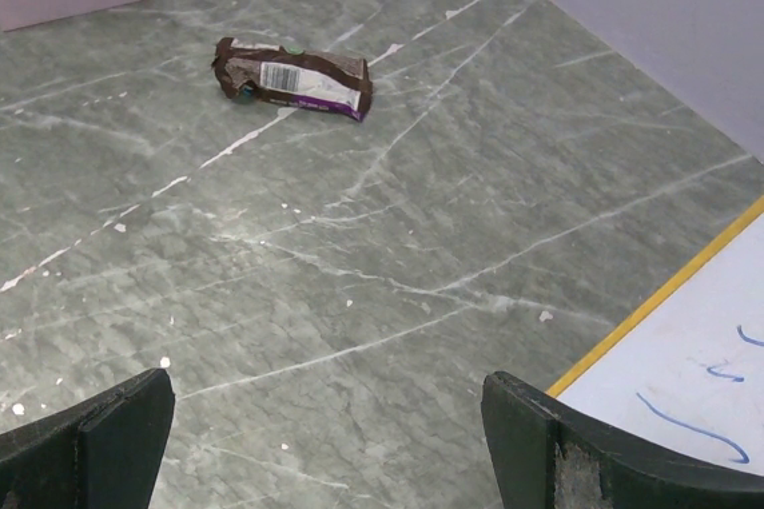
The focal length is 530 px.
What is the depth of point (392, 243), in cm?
39.2
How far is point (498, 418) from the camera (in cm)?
13.6
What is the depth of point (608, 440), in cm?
9.3
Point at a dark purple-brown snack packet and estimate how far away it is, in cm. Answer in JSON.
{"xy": [290, 76], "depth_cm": 41.4}
